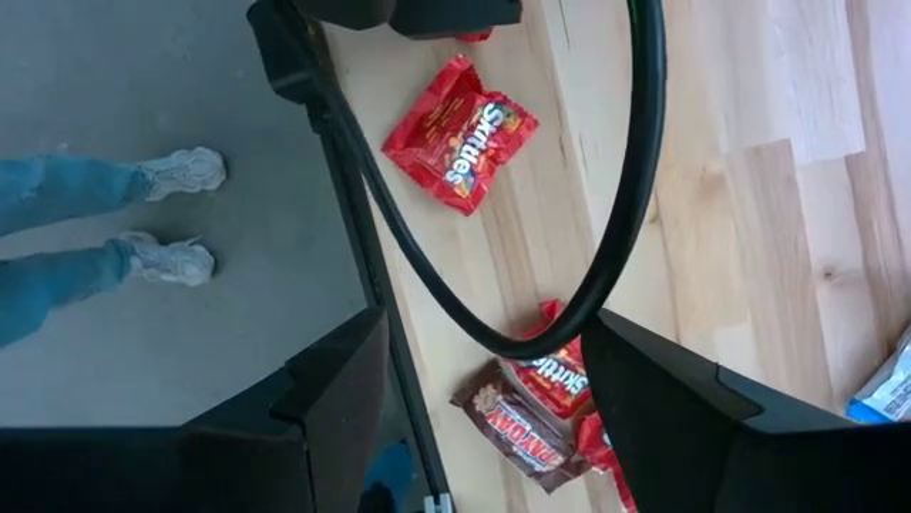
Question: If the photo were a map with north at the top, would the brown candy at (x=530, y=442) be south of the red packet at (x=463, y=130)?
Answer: Yes

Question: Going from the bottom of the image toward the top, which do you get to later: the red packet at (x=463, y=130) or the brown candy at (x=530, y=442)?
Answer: The red packet

